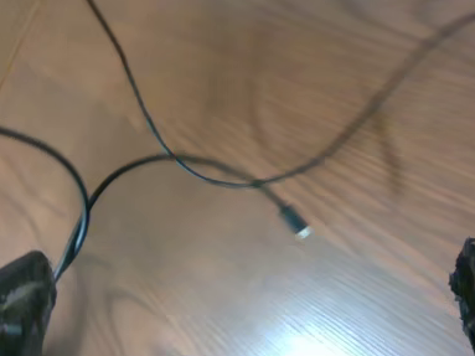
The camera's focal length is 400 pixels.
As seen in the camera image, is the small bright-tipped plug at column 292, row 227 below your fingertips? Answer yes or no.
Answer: no
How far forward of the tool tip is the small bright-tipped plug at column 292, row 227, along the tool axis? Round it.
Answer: 27 centimetres
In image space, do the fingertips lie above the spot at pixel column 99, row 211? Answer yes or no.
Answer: no
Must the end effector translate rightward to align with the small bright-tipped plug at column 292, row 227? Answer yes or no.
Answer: yes
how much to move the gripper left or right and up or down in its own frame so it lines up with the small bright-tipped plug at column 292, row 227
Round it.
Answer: right by 5 centimetres, down by 18 centimetres
